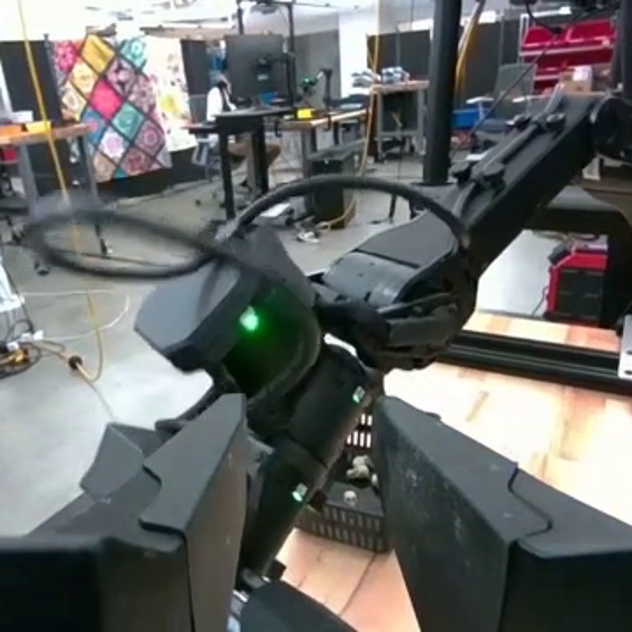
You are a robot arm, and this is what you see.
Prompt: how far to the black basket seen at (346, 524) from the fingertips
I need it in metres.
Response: About 0.38 metres

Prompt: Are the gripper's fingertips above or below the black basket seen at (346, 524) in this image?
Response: Above

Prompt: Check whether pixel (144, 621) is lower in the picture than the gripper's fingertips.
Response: Yes

